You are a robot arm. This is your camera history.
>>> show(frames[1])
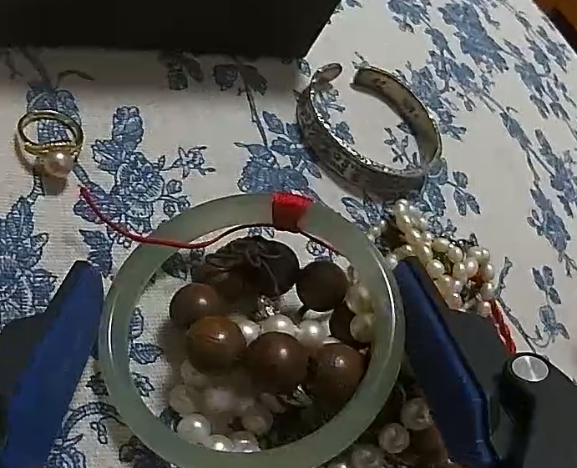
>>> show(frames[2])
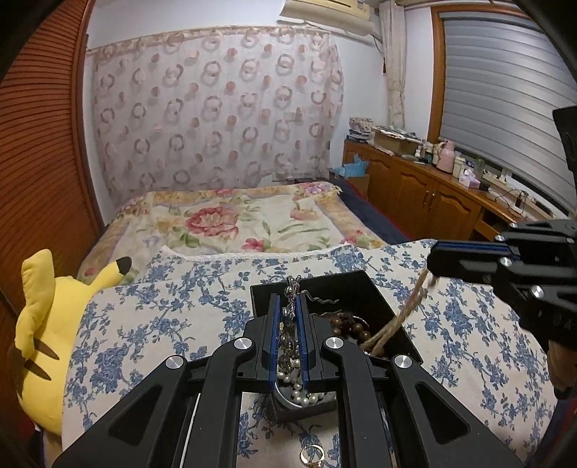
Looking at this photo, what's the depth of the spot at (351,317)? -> 228 mm or so.
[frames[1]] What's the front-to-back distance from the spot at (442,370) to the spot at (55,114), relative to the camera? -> It's 52 mm farther away.
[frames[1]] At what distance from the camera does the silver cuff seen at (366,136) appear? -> Looks like 201 mm.
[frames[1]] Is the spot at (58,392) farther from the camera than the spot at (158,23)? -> No
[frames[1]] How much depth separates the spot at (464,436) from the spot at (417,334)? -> 27 mm.
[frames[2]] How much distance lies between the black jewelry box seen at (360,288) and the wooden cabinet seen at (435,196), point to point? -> Approximately 1367 mm.
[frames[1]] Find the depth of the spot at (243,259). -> Maybe 128 mm.
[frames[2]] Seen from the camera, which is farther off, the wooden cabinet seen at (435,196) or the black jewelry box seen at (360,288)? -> The wooden cabinet is the farther one.
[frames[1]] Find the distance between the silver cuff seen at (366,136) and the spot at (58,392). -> Just about 152 mm.
